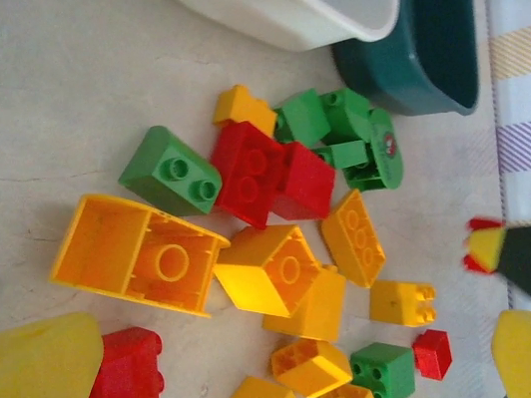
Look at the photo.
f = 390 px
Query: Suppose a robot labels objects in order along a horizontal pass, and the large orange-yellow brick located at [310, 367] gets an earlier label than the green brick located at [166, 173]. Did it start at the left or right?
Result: Right.
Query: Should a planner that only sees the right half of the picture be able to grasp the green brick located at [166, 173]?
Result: No.
